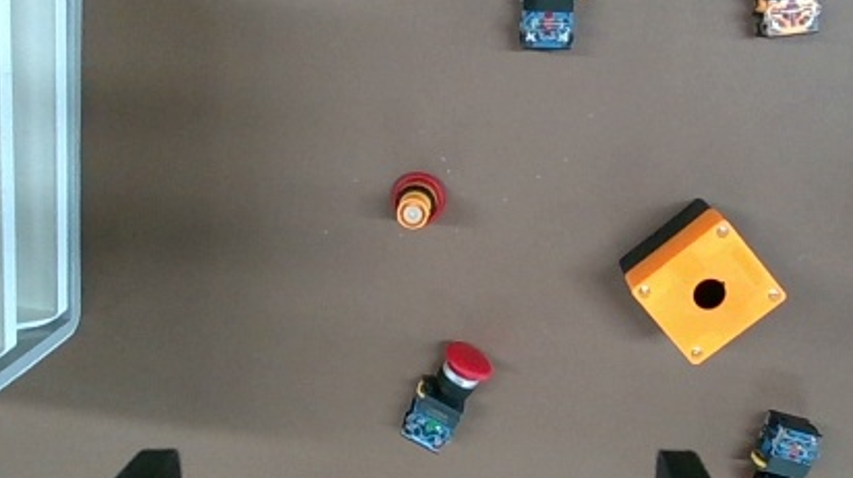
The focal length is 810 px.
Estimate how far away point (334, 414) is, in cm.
62.3
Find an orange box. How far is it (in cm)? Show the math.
Location: (694, 276)
Edges: (659, 231), (740, 333)
Apparent size = √((740 − 659)² + (333 − 231)²) = 130 px
Physical size ≈ 8.9 cm
Distance = focal length × physical size / apparent size = 810 × 8.9 / 130 = 55.5 cm
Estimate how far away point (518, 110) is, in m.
0.564
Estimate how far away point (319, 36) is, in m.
0.553
